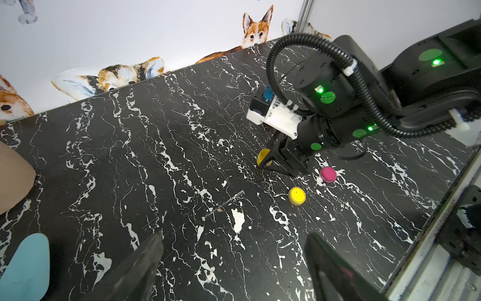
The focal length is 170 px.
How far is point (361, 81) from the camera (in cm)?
16.5
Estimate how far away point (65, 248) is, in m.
0.285
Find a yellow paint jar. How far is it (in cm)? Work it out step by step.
Location: (297, 195)
Edge pixels: (290, 189), (303, 202)
Span in the image = √((303 - 290)² + (202 - 189)²) = 18 px
True span ≈ 3.6 cm
Depth = focal length × true span / span in the image = 170 × 3.6 / 18 = 34.0 cm
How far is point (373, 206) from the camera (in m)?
0.361
